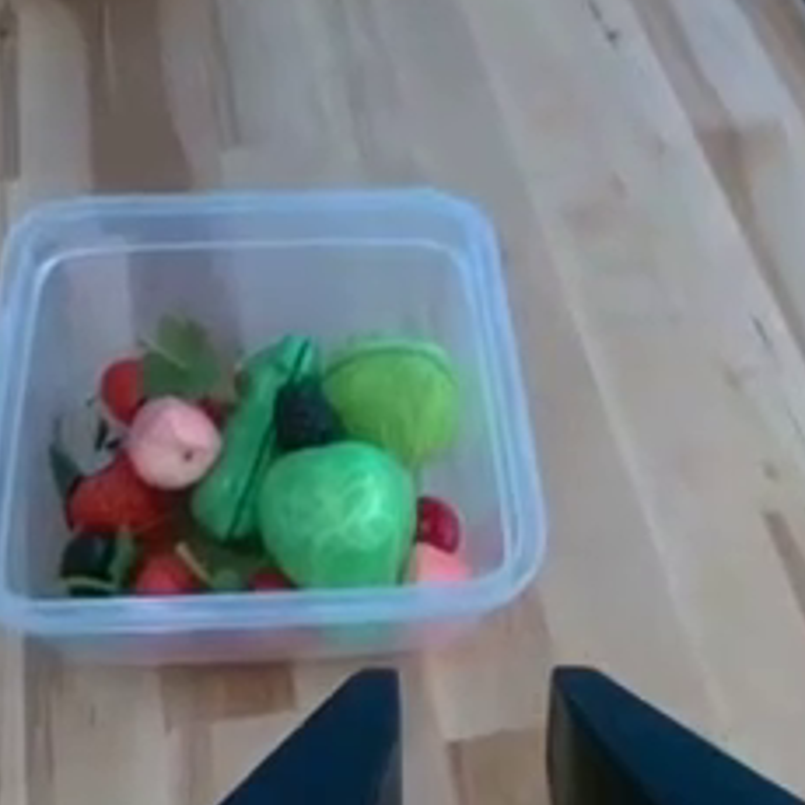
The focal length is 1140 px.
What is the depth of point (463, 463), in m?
0.40
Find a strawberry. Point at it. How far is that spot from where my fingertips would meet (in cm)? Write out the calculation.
Where the fingertips would meet: pixel (492, 716), depth: about 10.9 cm
Strawberry: pixel (117, 502), depth: about 37.9 cm
Forward = object depth - fingertip depth = 37.9 - 10.9 = 27.0 cm
Right of the fingertips: about -9.9 cm
Down from the fingertips: about -2.5 cm
Straight-line distance = sqrt(forward^2 + right^2 + down^2) = sqrt(27.0^2 + (-9.9)^2 + (-2.5)^2) = 28.9 cm
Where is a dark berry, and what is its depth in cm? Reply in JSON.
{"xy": [309, 428], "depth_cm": 37.8}
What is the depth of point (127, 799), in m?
0.35
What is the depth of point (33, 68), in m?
0.55
